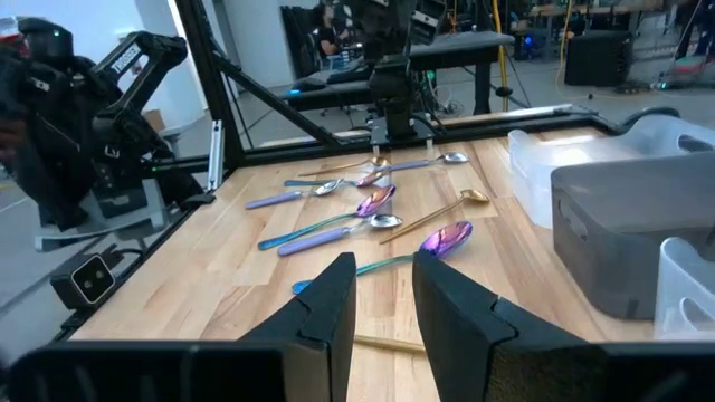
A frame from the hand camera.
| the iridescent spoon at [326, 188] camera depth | 59.9 centimetres |
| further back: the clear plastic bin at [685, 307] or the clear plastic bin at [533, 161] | The clear plastic bin at [533, 161] |
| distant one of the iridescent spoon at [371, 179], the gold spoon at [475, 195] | The iridescent spoon |
